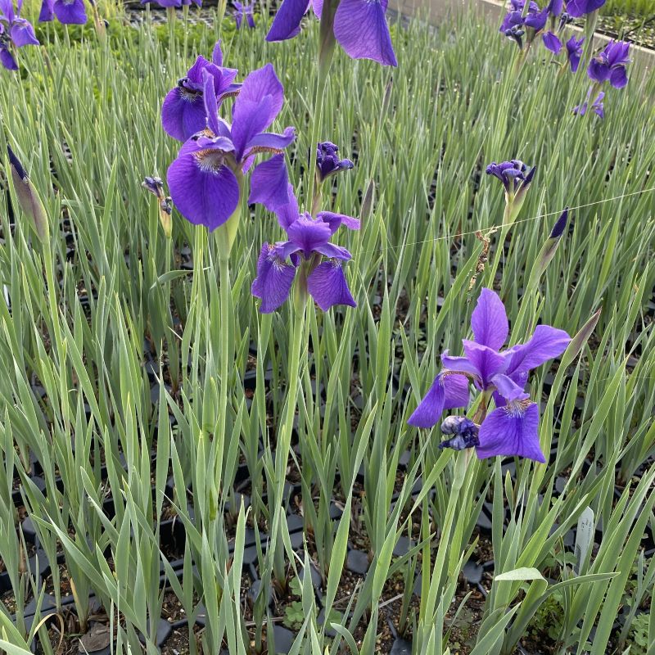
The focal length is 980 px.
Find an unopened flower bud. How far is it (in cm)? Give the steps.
Location: (29, 196)
Edges: (7, 146), (47, 240)
Apparent size = √((47 - 7)² + (240 - 146)²) = 102 px
Real size ≈ 7.3 cm
Distance = focal length × real size / apparent size = 980 × 7.3 / 102 = 70.1 cm
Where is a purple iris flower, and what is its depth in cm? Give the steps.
Location: (494, 380)
Edges: (481, 457), (499, 298)
Apparent size = √((499 - 481)² + (457 - 298)²) = 160 px
Real size ≈ 10.1 cm
Distance = focal length × real size / apparent size = 980 × 10.1 / 160 = 61.9 cm
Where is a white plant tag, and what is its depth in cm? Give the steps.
Location: (584, 536)
Edges: (577, 572), (589, 507)
Apparent size = √((589 - 577)² + (572 - 507)²) = 66 px
Real size ≈ 5.1 cm
Distance = focal length × real size / apparent size = 980 × 5.1 / 66 = 75.7 cm
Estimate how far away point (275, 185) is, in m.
0.616
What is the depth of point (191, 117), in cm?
71.2
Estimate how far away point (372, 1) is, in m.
0.611
